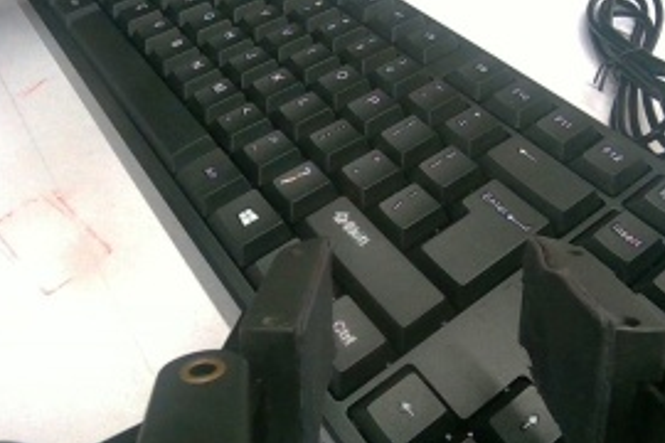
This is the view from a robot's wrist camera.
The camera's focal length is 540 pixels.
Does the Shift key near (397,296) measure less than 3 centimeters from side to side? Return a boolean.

True

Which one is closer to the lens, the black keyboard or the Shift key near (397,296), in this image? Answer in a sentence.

The nearer to the camera, of the black keyboard and the Shift key near (397,296), is the Shift key.

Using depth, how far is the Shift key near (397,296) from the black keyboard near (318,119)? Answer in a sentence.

The vector from the Shift key near (397,296) to the black keyboard near (318,119) has a length of 7.5 centimeters.

